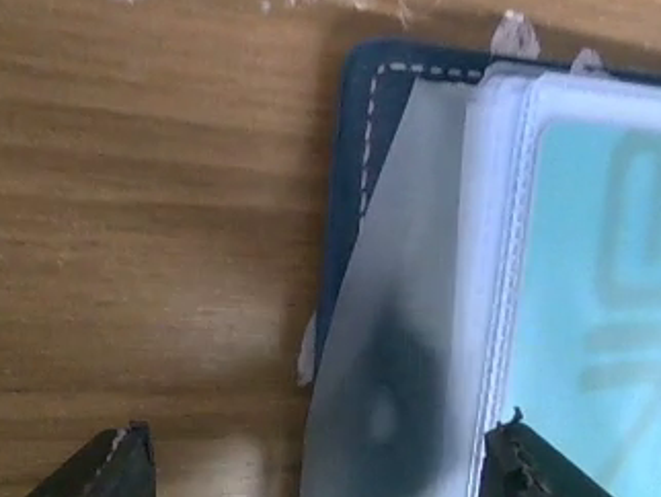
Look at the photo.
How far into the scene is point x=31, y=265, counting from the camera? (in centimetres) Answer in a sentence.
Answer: Along the camera's viewing axis, point x=31, y=265 is 8.9 centimetres out.
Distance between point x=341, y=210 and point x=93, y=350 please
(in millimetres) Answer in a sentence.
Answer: Taking depth into account, point x=341, y=210 and point x=93, y=350 are 35 millimetres apart.
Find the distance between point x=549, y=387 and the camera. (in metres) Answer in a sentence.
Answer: Seen from the camera, point x=549, y=387 lies at a depth of 0.109 metres.
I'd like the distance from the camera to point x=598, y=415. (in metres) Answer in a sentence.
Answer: The estimated depth of point x=598, y=415 from the camera is 0.115 metres.
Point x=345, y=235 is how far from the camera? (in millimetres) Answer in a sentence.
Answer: The range from the camera to point x=345, y=235 is 105 millimetres.
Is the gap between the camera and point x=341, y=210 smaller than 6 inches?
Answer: yep
